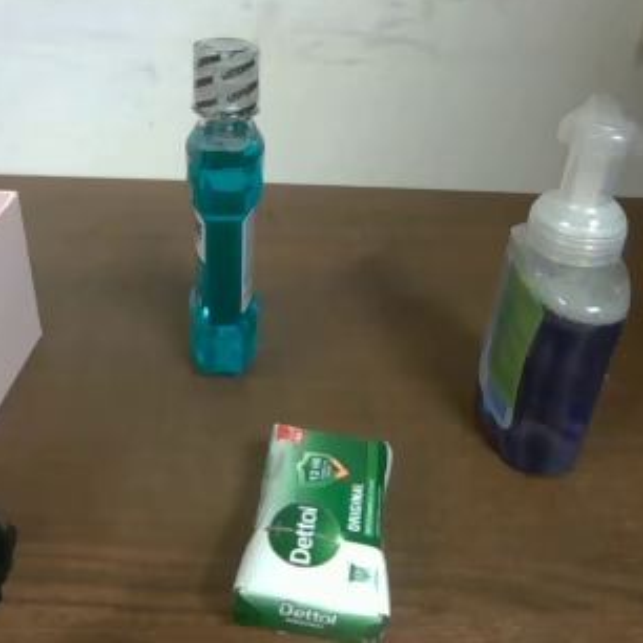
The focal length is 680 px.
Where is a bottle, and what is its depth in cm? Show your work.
Position in the image: (555, 330)
Edge pixels: (522, 469), (611, 99)
Size in pixels = √((611 − 522)² + (469 − 99)²) = 381 px
True size ≈ 17.9 cm
Depth = focal length × true size ÷ size in pixels = 680 × 17.9 ÷ 381 = 31.9 cm
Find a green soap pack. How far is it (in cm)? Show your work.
Position in the image: (312, 581)
Edge pixels: (258, 523), (382, 544)
Size in pixels = √((382 − 258)² + (544 − 523)²) = 126 px
True size ≈ 4.8 cm
Depth = focal length × true size ÷ size in pixels = 680 × 4.8 ÷ 126 = 25.9 cm
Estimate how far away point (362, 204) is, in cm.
60.4
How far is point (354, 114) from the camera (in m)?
0.603
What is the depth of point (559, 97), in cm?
60.4
